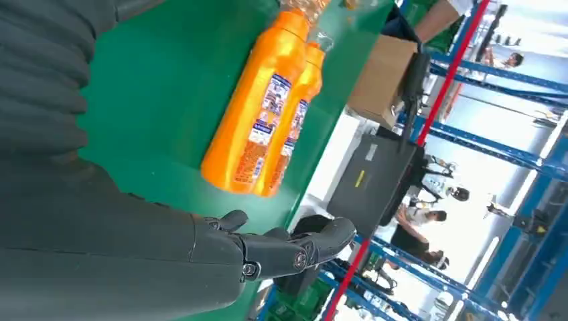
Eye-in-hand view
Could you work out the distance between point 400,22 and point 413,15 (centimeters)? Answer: I'd say 176.1 cm.
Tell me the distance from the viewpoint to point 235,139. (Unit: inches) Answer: Around 15.6 in.
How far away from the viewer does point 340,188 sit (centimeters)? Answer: 112.4 cm.
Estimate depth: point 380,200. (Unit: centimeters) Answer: Point 380,200 sits about 98.5 cm away.
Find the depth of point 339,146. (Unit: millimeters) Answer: Around 851 mm.
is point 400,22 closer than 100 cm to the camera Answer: yes
